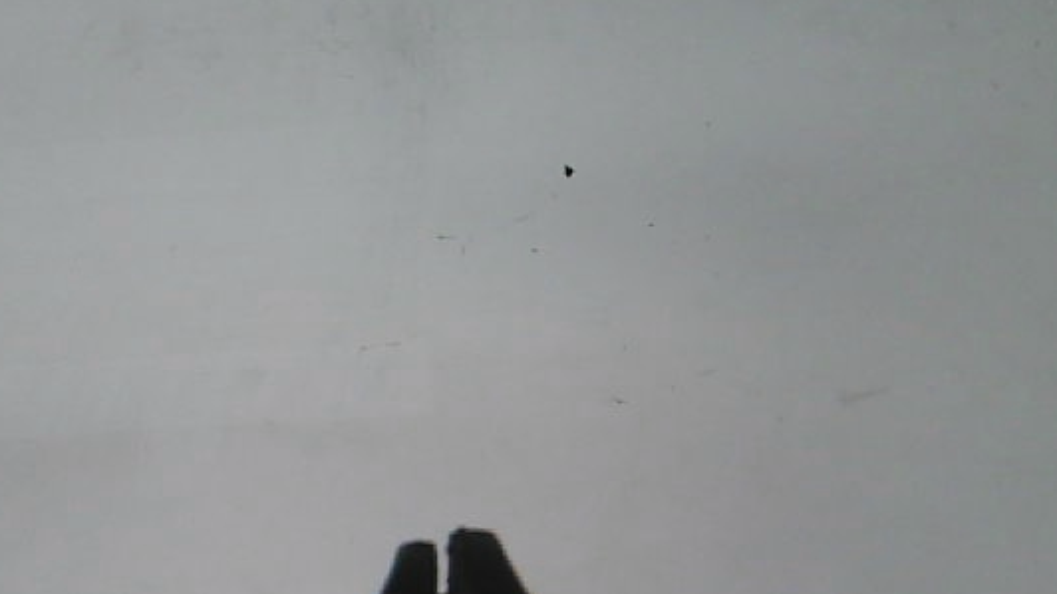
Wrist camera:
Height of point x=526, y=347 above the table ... 0 millimeters
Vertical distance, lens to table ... 326 millimeters
